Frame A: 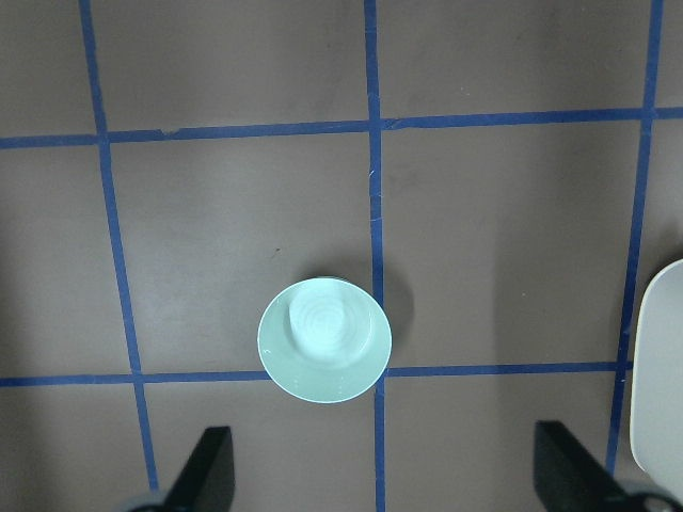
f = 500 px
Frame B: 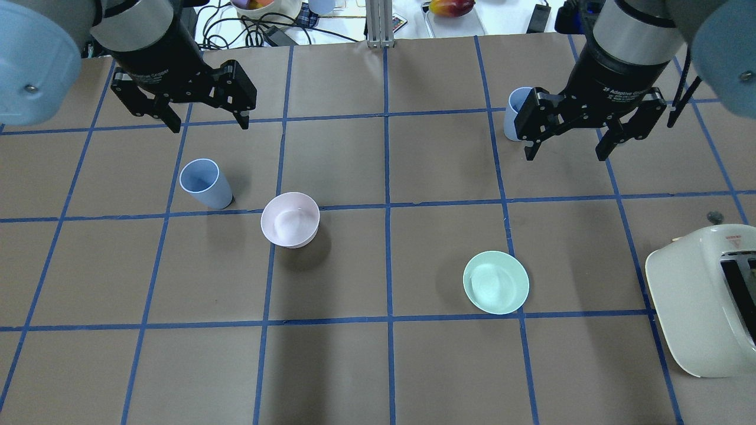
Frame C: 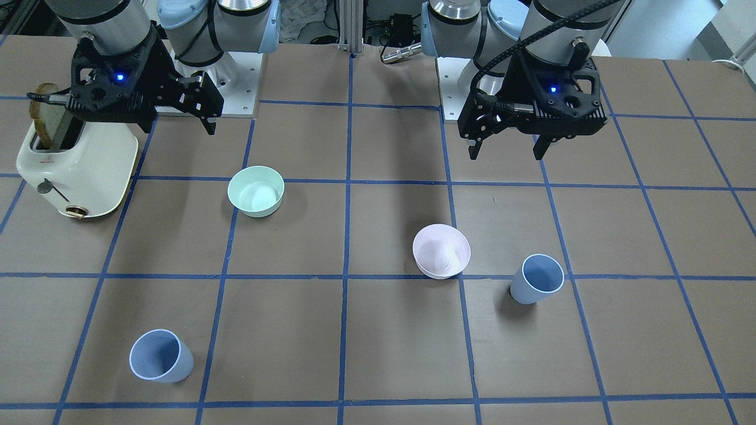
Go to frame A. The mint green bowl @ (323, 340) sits 48.3 cm from the camera.
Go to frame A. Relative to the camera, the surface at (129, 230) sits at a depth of 46.5 cm.
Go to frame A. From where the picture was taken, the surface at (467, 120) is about 43.3 cm away.
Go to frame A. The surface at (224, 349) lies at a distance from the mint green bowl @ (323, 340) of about 9.9 cm.
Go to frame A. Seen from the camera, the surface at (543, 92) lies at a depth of 42.6 cm.
